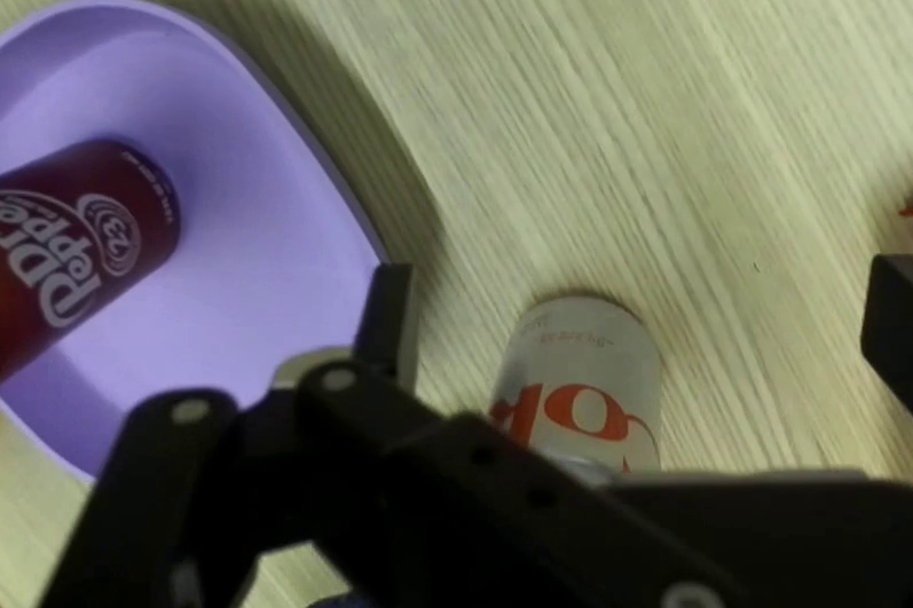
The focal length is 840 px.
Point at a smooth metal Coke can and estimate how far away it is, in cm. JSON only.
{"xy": [587, 378], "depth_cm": 25.4}
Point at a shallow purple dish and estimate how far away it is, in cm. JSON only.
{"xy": [259, 252], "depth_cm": 32.1}
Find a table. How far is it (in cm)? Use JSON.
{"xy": [637, 81], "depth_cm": 27.3}
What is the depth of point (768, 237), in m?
0.28
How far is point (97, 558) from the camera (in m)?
0.09
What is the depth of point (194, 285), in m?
0.33
